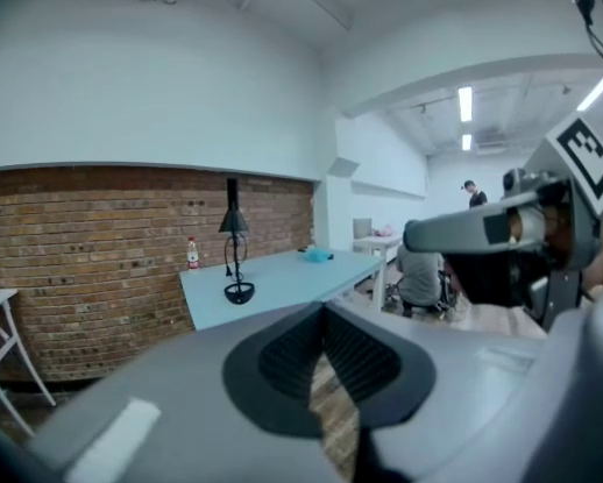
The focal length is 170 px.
For the spot at (462,179) and the lamp seen at (233,222), whose distance to the camera is larger?
The spot at (462,179).
How far off is the spot at (306,277) from whoever took this picture (feet)?
Approx. 3.2 feet.
I want to know how far the spot at (296,127) is from the camera. Give it in feet.
Approx. 4.6 feet.
please estimate depth for the spot at (439,191)
Give it in feet.
Approx. 15.9 feet.
How much distance separates the camera from the spot at (197,196) (feet)?
Approx. 3.5 feet.
Quick one: depth of the spot at (405,194) (feet)?
Approx. 13.4 feet.
depth of the spot at (472,128)
Give it in feet.
Approx. 9.3 feet.
